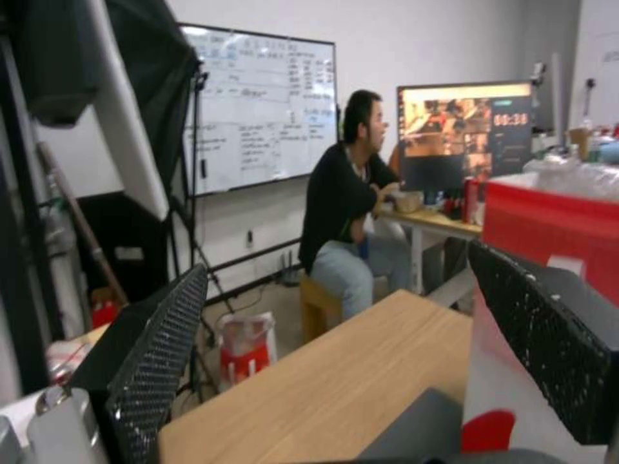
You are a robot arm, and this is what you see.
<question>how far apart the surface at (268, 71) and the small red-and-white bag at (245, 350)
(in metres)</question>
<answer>They're about 1.649 m apart.</answer>
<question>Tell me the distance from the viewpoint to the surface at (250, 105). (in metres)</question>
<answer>Estimated at 2.413 m.</answer>
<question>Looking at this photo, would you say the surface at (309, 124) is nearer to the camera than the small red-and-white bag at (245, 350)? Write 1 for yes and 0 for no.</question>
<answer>0</answer>
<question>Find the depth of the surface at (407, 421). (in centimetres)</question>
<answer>Roughly 48.7 cm from the viewpoint.</answer>
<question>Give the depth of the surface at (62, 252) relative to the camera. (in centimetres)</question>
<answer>Maybe 126.0 cm.</answer>
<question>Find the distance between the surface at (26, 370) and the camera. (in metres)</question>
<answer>It's 0.523 m away.</answer>
